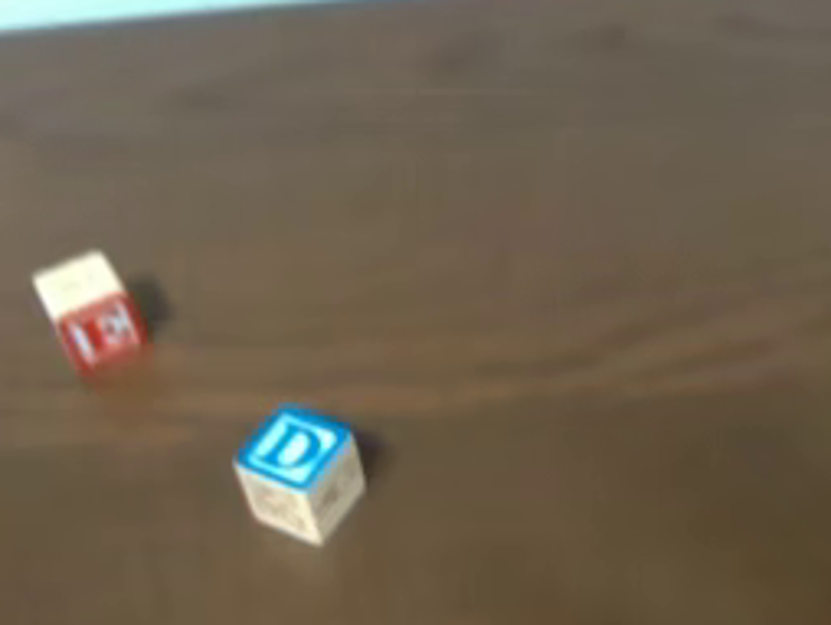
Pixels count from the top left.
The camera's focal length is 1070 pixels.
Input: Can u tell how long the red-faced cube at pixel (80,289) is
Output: Maybe 1.7 inches.
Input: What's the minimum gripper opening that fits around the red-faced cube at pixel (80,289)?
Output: I'd put it at 1.2 inches.
